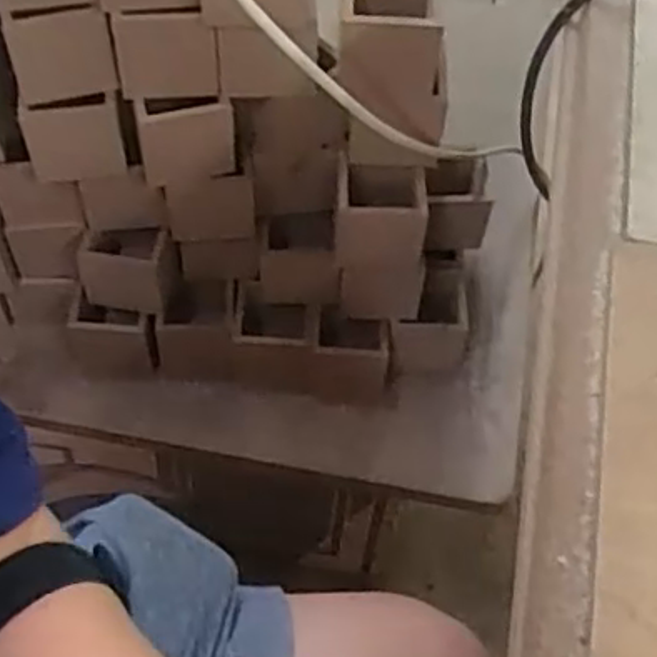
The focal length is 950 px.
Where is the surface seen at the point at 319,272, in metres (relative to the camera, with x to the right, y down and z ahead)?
(-0.007, -0.042, 0.716)

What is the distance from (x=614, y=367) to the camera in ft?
1.625

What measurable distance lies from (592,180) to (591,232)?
0.134ft

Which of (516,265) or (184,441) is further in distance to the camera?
(516,265)

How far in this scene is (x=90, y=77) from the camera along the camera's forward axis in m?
0.603

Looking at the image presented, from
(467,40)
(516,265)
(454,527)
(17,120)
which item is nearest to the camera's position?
(17,120)

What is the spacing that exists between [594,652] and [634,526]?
6.5 cm

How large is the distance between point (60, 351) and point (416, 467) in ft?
1.008

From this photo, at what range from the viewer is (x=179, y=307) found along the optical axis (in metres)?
0.764

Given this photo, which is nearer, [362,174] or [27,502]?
[27,502]

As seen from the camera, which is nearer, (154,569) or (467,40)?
(154,569)

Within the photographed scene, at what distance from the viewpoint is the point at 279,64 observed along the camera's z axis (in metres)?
0.592

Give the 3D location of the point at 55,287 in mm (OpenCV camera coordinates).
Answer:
(-219, -33, 760)

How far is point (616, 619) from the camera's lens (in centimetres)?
42.2

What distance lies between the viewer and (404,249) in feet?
2.217

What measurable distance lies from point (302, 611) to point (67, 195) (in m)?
0.349

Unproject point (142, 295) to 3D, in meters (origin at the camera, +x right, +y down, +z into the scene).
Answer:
(-0.142, -0.025, 0.722)

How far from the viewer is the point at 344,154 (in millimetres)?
666

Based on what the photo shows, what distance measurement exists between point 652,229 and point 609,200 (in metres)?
0.031

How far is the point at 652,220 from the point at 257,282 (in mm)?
331

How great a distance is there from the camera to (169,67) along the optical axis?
1.962 feet

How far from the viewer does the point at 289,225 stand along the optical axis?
0.738 meters

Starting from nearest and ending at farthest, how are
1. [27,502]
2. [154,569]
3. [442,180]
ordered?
[27,502] < [154,569] < [442,180]
